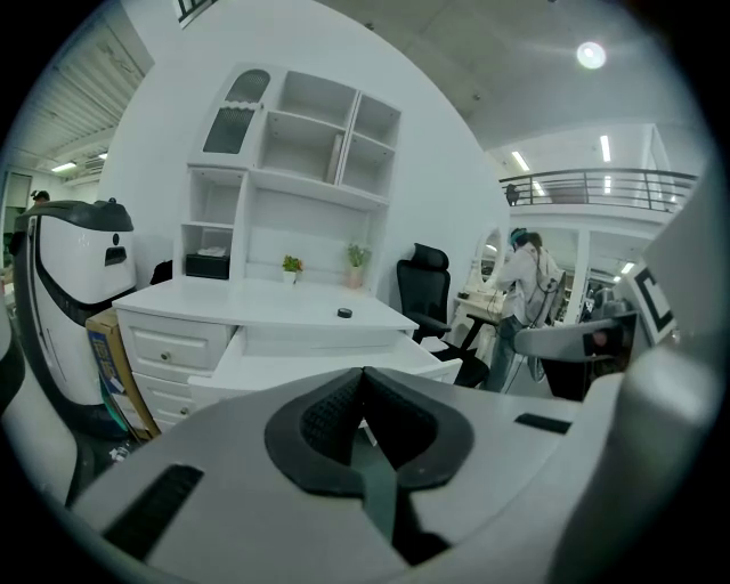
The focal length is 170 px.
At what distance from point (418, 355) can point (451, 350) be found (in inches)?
28.94

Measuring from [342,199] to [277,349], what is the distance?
799 millimetres

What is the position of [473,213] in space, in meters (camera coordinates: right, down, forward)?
(1.124, -0.744, 1.479)

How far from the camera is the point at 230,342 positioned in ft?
1.14

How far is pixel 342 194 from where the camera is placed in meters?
0.80

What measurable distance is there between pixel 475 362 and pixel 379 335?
2.666ft

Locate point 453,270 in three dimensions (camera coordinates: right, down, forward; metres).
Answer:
(0.853, -0.156, 1.498)

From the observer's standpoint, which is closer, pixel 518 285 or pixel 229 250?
pixel 229 250

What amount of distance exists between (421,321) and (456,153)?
1.61m

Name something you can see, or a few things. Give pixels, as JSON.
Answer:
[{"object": "person", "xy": [530, 275]}]

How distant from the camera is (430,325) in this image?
0.72m

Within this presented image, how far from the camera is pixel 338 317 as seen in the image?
540mm

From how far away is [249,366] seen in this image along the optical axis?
0.39 metres

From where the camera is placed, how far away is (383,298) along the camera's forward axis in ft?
4.07

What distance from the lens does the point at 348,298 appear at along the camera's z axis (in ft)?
2.68

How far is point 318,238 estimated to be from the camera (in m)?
0.98

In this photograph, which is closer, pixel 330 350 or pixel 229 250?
pixel 330 350

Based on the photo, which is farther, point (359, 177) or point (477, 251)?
point (477, 251)
